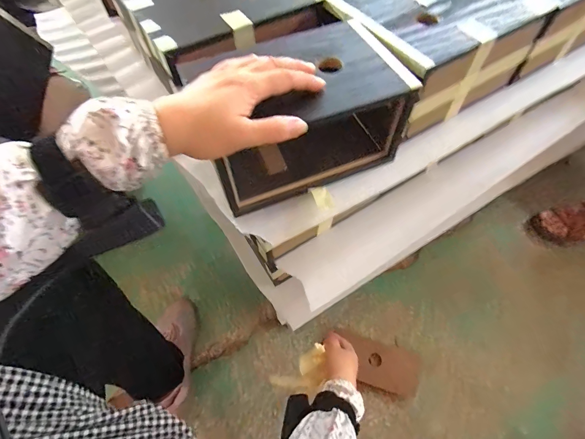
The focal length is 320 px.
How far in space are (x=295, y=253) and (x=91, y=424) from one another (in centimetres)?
31.8

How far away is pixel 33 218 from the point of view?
225 millimetres

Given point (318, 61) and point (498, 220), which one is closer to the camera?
point (318, 61)

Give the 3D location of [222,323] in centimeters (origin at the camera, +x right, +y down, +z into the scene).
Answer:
(-17.2, 25.7, 78.6)

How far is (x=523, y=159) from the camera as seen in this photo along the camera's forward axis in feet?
1.80

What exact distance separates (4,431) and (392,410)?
655mm

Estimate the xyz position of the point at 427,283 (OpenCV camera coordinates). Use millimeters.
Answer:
(362, 172, 852)

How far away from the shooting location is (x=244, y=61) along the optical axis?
0.973 feet

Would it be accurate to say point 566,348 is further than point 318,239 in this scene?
Yes

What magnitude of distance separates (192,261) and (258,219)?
528 mm

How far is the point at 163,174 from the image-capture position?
752mm

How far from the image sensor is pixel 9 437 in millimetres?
330

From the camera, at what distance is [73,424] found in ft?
1.18

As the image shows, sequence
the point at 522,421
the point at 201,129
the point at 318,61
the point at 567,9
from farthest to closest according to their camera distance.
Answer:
the point at 522,421 > the point at 567,9 > the point at 318,61 > the point at 201,129

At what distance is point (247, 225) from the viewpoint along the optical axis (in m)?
0.36

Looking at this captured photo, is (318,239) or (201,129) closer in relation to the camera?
(201,129)

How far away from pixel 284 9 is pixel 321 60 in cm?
11.2

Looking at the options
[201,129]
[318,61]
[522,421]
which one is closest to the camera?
[201,129]

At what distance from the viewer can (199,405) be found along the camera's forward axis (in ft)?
2.27

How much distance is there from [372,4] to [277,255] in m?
0.34

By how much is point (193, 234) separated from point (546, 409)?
2.926 ft

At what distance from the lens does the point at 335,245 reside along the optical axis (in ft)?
1.55

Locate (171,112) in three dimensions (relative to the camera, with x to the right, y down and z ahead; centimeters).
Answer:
(-9.3, -8.2, 24.5)
